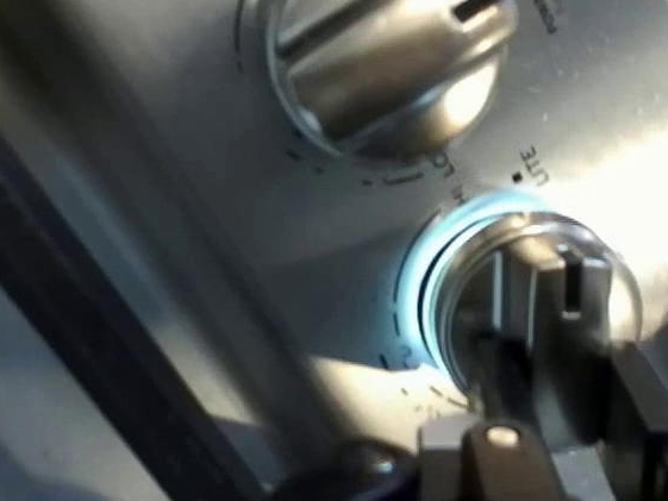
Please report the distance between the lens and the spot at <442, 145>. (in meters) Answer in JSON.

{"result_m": 0.160}

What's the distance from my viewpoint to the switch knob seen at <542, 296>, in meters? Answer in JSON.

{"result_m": 0.156}

